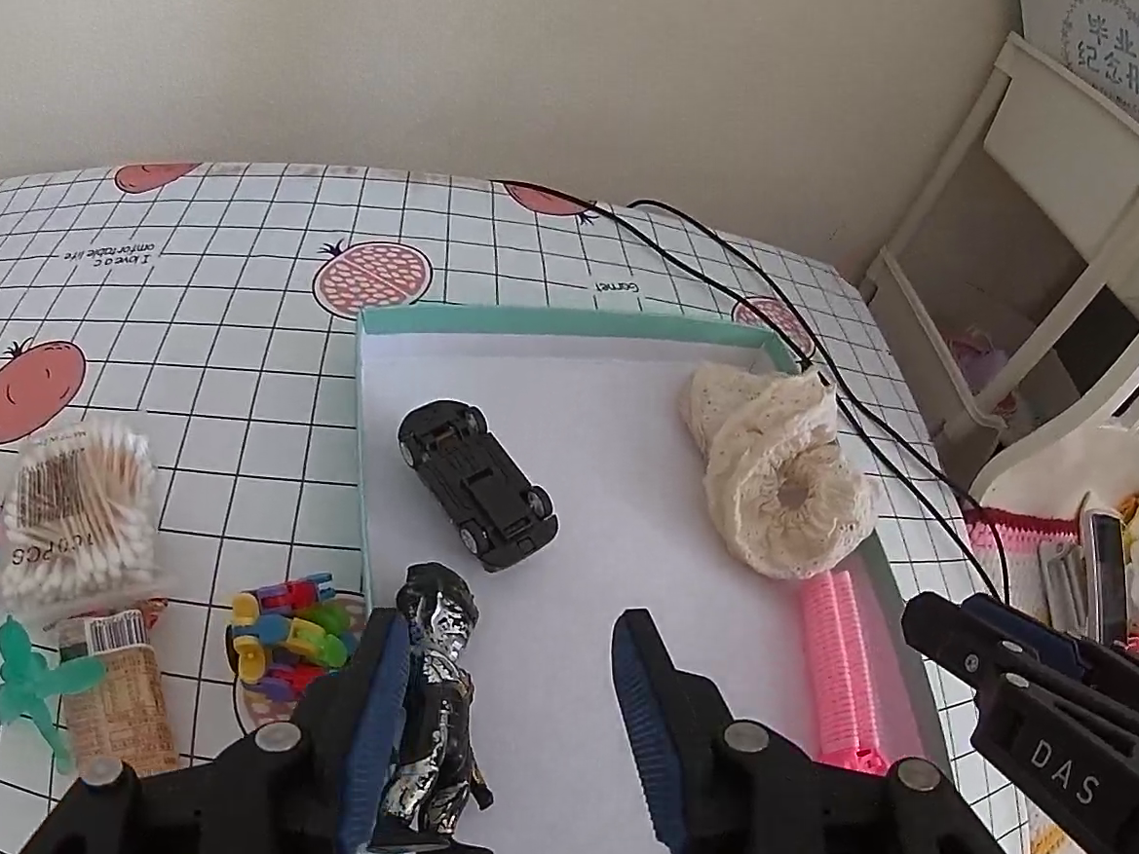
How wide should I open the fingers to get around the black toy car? About 3.3cm.
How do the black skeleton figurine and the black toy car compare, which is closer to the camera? The black skeleton figurine.
